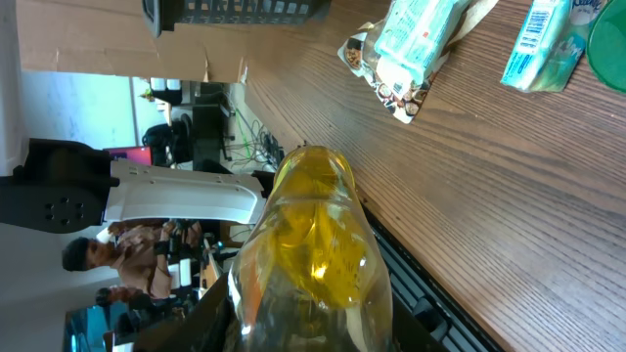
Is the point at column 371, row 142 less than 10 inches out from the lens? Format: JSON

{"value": false}

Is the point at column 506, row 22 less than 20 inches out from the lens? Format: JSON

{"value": true}

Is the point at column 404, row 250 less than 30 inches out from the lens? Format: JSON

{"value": true}

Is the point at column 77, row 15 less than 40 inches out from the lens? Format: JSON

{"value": true}

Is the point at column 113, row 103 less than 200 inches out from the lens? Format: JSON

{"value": true}

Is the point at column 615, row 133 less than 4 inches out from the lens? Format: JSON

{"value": false}

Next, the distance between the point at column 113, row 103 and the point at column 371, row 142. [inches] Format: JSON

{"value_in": 142.9}

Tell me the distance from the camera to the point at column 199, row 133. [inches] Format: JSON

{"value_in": 138.2}

